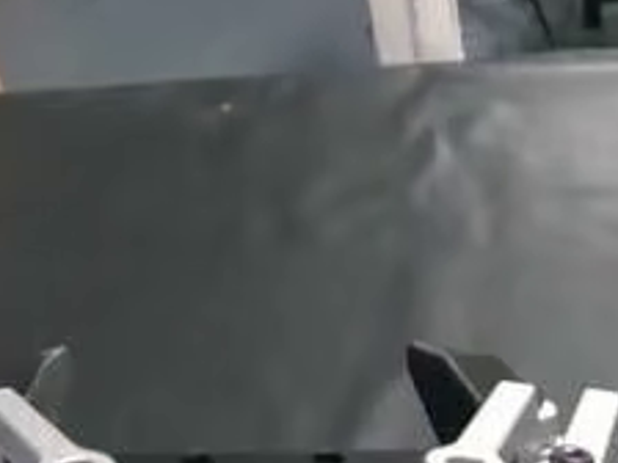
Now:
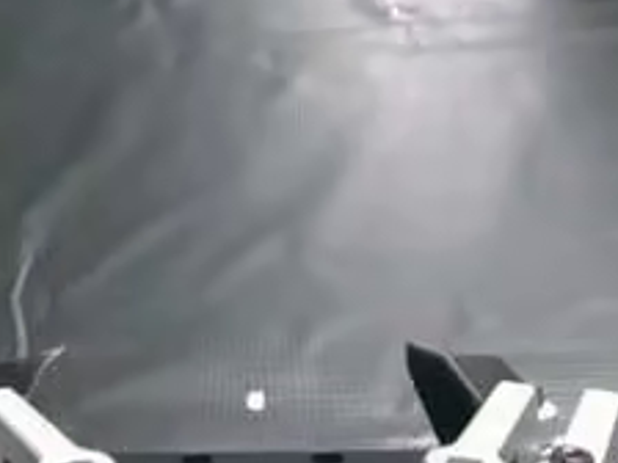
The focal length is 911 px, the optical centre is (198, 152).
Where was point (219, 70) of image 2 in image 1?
[551, 248]
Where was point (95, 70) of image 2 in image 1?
[398, 237]
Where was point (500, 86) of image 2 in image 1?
out of view
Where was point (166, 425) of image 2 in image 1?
out of view
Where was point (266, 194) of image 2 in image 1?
out of view
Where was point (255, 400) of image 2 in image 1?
out of view
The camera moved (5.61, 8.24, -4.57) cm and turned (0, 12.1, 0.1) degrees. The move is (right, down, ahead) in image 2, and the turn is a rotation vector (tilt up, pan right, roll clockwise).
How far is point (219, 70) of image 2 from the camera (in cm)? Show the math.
In image 1: (551, 248)
Lens distortion: small
With the camera's turn undone = (551, 248) rotated by (0, -12.1, -0.1) degrees = (344, 242)
Shift in y = 242 - 70 = 172 px
Pixels from centre = 242 - 152 = 90 px
Depth = (focal length * move down - pixels from centre * move ahead) / shift = (911 * 8.24 - 90 * (-4.57)) / 172 = (7506.64 - (-411.3)) / 172 = 7917.94 / 172 = 46.0 cm
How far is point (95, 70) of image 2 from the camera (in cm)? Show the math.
In image 1: (398, 237)
Lens distortion: small
With the camera's turn undone = (398, 237) rotated by (0, -12.1, -0.1) degrees = (203, 235)
Shift in y = 235 - 70 = 165 px
Pixels from centre = 235 - 152 = 83 px
Depth = (focal length * move down - pixels from centre * move ahead) / shift = (911 * 8.24 - 83 * (-4.57)) / 165 = (7506.64 - (-379.31)) / 165 = 7885.95 / 165 = 47.8 cm
